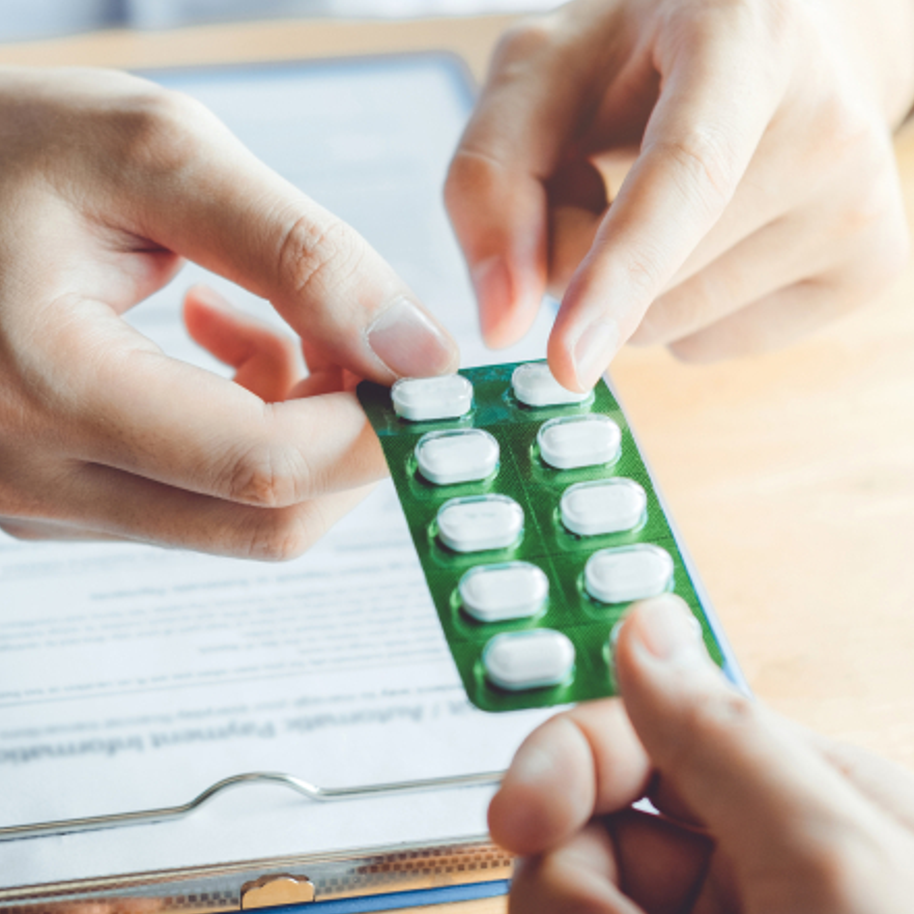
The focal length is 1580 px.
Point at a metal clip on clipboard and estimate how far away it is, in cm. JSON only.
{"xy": [233, 877], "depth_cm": 35.5}
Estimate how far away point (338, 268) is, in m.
0.366
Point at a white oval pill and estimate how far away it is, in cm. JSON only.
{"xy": [527, 660], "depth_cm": 31.6}
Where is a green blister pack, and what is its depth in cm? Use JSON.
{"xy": [529, 525], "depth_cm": 34.7}
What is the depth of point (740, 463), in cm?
46.8
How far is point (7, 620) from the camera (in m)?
0.418
